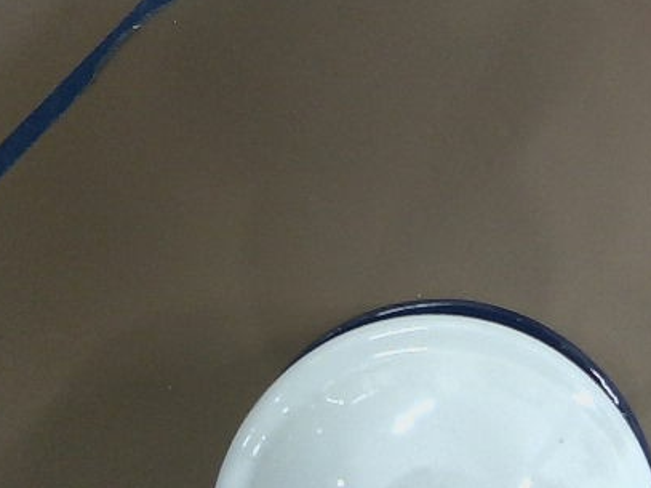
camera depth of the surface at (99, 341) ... 30 cm
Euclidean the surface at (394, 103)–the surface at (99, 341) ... 15 cm
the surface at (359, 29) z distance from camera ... 29 cm
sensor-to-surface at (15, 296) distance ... 31 cm
